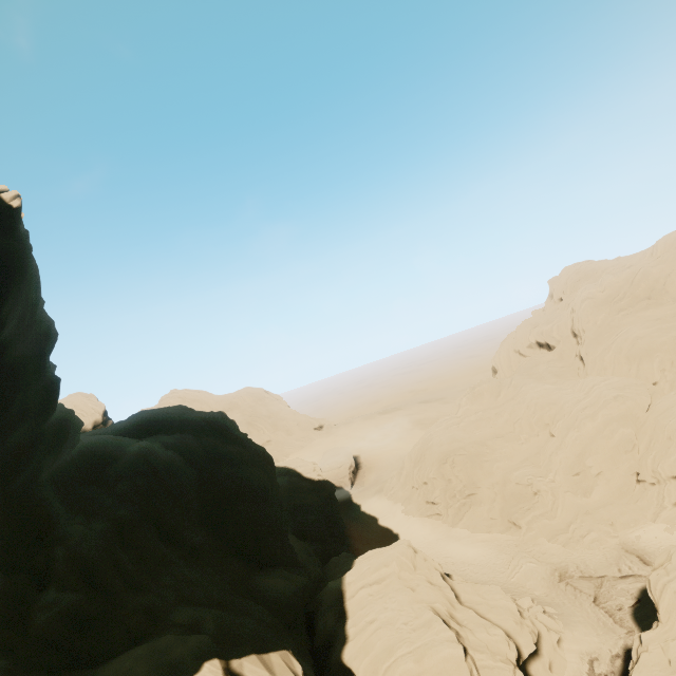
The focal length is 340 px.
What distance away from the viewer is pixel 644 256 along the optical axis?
2169 inches

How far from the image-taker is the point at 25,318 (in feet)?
53.7

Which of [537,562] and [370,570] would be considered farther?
[537,562]

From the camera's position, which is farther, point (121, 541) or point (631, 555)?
point (631, 555)

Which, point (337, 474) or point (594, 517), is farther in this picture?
point (337, 474)

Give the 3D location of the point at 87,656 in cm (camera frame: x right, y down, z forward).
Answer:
(-1023, 1299, 1379)

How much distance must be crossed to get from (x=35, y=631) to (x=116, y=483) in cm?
1109

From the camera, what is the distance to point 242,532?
29484 mm

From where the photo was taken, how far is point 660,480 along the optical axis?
34.5 metres

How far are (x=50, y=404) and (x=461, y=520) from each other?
150 feet

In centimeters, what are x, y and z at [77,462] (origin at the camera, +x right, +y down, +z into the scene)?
(-1872, 892, 2430)

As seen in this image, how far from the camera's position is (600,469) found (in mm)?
37625

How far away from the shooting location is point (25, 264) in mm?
14188

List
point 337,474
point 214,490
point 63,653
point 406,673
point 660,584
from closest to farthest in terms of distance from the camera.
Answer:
point 63,653
point 406,673
point 660,584
point 214,490
point 337,474

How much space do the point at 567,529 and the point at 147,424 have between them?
1846 inches

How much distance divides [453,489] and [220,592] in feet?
110

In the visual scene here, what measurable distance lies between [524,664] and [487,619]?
13.4 feet

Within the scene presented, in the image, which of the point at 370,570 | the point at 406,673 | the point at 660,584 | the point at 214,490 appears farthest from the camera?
the point at 214,490

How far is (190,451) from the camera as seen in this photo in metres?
32.5

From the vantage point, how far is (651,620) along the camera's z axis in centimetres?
2633

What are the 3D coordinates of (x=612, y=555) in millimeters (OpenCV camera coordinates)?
(27040, 21413, 33344)

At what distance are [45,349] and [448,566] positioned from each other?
4466 centimetres

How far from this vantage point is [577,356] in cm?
5284
